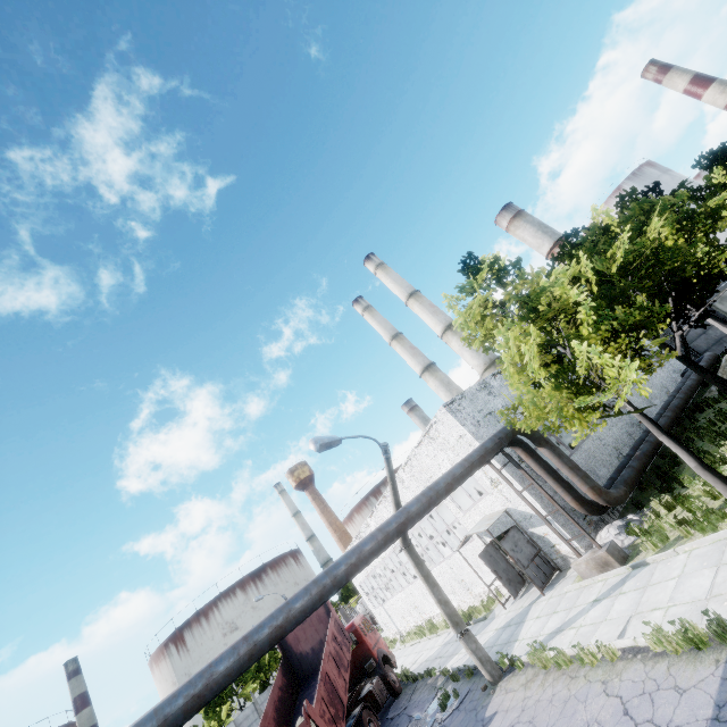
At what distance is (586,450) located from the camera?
17.2m

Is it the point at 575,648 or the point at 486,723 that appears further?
the point at 486,723

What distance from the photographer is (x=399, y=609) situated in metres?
28.7

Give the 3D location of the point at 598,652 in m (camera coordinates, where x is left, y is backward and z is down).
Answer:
(-5.56, -8.62, 6.85)

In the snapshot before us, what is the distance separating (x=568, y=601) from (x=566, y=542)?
179cm

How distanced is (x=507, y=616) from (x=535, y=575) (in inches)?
99.2

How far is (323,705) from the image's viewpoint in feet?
40.4

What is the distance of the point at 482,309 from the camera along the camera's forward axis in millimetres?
13094

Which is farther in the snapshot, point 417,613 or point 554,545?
point 417,613

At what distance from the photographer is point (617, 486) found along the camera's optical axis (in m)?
13.5

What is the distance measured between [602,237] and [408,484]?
15.6m

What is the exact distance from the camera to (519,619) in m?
14.0

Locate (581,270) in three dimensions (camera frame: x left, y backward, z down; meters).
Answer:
(-7.91, -13.21, -3.36)

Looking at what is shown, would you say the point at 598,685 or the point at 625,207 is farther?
the point at 625,207

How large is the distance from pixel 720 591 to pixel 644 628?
5.90ft

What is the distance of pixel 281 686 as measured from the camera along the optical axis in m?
15.6

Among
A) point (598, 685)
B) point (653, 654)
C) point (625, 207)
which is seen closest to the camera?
point (653, 654)

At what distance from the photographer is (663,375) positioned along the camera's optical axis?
909 inches

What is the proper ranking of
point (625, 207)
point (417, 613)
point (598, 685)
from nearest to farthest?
point (598, 685) < point (625, 207) < point (417, 613)

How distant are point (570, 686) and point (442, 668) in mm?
9895

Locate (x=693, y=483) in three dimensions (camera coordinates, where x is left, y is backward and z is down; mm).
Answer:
(-9979, -10992, 3624)

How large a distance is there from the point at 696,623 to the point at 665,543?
3.95 metres

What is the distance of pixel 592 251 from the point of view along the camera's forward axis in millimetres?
13383
